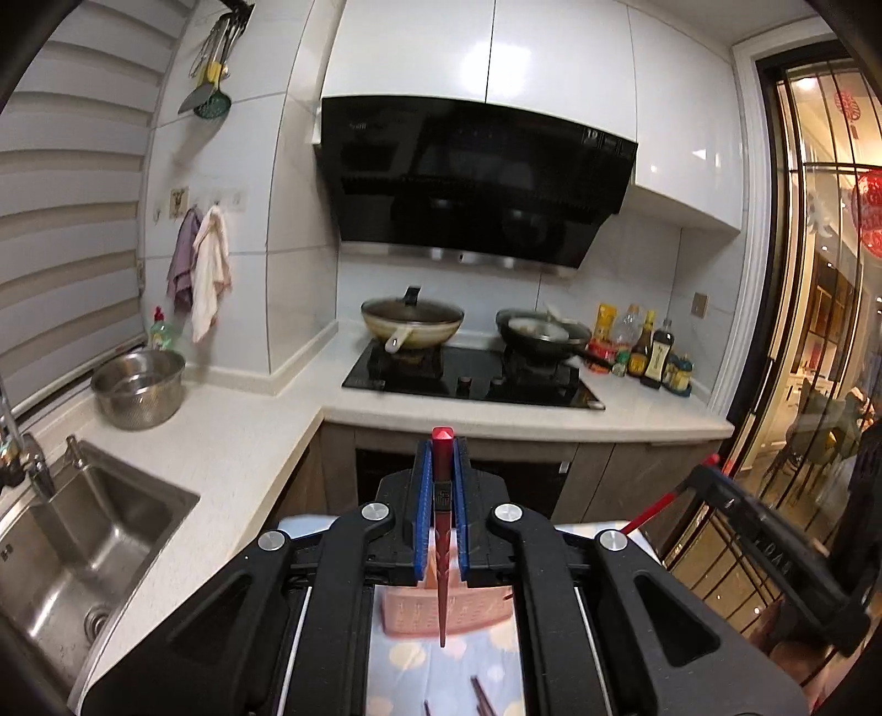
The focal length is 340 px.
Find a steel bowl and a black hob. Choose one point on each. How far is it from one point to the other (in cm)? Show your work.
Steel bowl: at (157, 391), depth: about 54.7 cm
Black hob: at (445, 371), depth: about 107.0 cm
Gap across the image: about 63.5 cm
Depth gap = 107.0 - 54.7 = 52.3 cm
Total distance = sqrt(gap across the image^2 + depth gap^2) = sqrt(63.5^2 + 52.3^2) = 82.3 cm
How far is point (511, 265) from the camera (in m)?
1.199
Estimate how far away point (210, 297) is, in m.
0.659
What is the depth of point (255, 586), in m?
0.050
